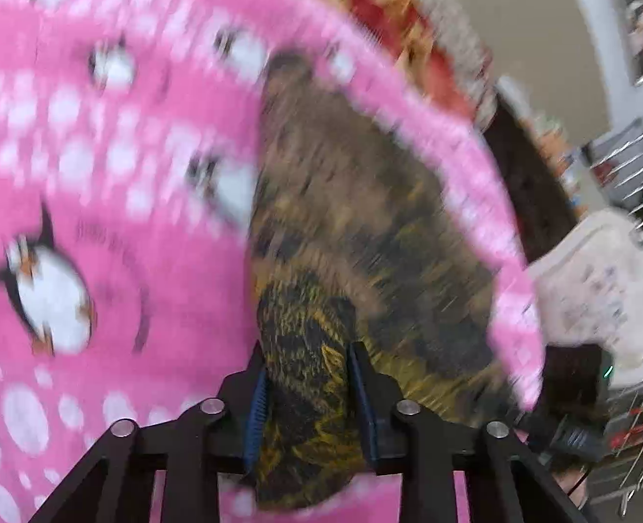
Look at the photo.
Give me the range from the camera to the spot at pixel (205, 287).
about 5.0 in
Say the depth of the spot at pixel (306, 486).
about 3.6 in
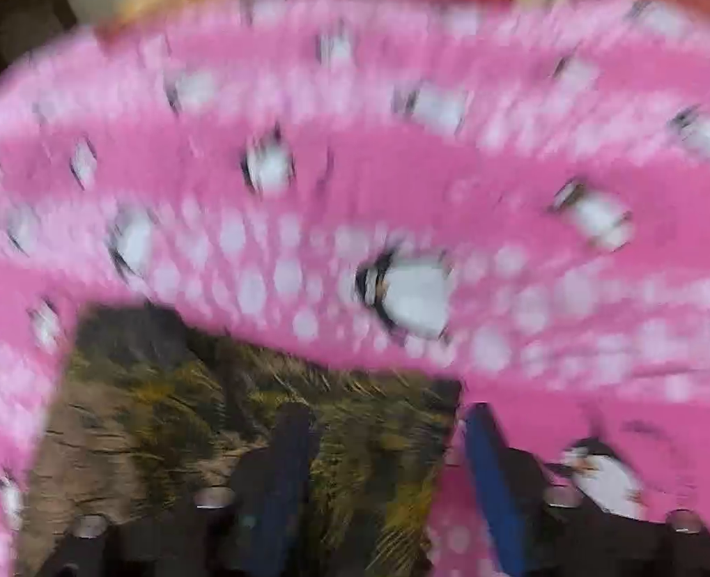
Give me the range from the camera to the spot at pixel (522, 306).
about 7.8 in
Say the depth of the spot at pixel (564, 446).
about 6.8 in
